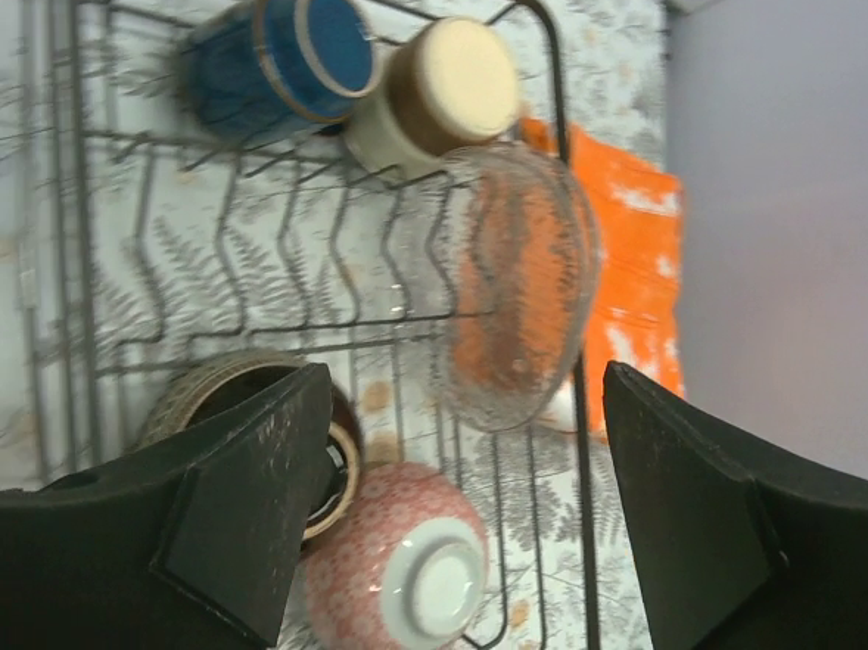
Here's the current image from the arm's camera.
- Is a leftward sweep from the image centre the one that risks meeting the dark blue mug?
- Yes.
- If a detector's box for the beige cup landed squarely on the dark blue mug, is the box displaced to the left or right of where it belongs?
- Left.
